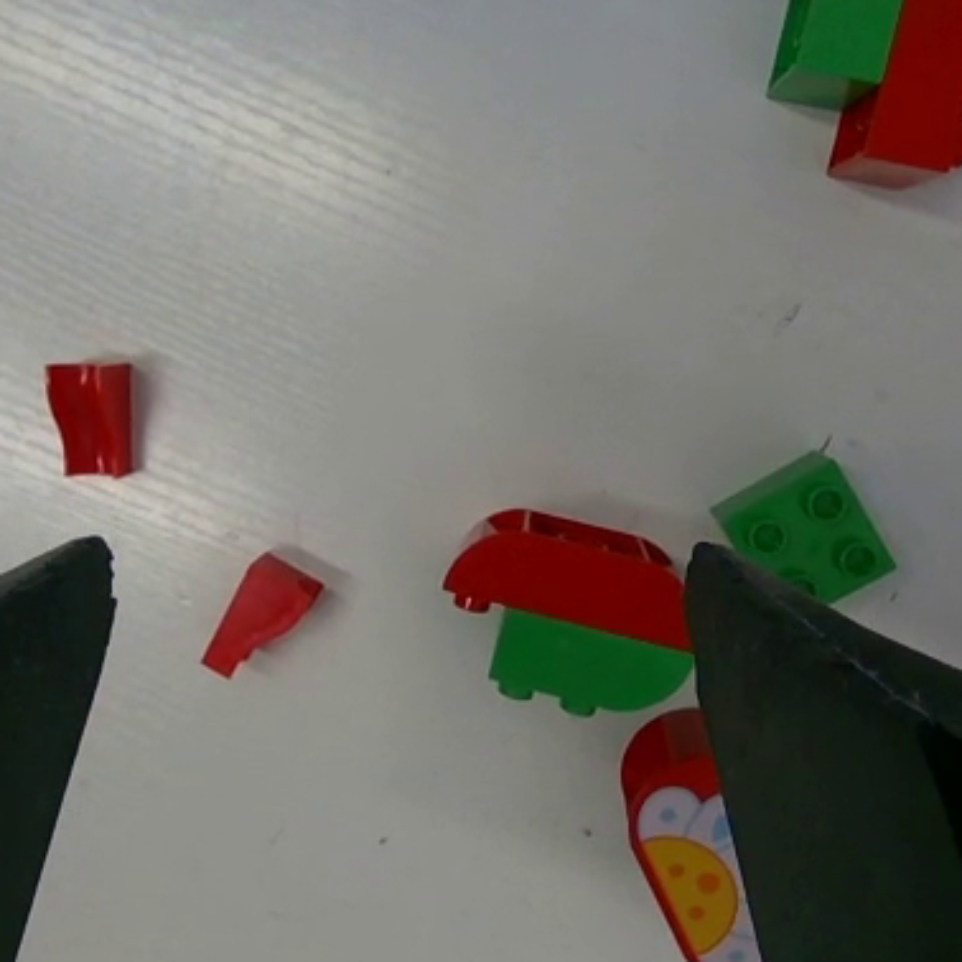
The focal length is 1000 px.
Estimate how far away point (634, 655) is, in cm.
24.2
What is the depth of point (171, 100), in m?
0.27
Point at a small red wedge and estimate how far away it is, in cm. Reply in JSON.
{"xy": [263, 612], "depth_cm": 26.9}
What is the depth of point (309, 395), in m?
0.28
